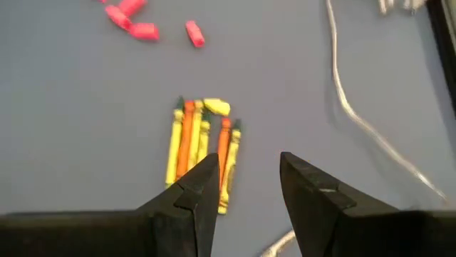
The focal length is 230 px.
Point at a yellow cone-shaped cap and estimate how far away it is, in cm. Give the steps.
Location: (217, 106)
Edges: (204, 103), (229, 109)
Span in pixels = √((229 - 204)² + (109 - 103)²) = 26 px
Actual span ≈ 2.6 cm
Depth = focal length · actual span / span in pixels = 230 · 2.6 / 26 = 23.0 cm
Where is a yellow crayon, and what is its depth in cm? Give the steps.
Location: (229, 175)
Edges: (221, 214), (239, 119)
Span in pixels = √((239 - 221)² + (214 - 119)²) = 97 px
Actual span ≈ 9.4 cm
Depth = focal length · actual span / span in pixels = 230 · 9.4 / 97 = 22.3 cm
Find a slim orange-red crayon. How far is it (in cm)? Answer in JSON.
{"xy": [189, 108], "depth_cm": 22.1}
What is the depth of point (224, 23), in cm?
25.0
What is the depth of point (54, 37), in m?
0.205
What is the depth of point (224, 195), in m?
0.219
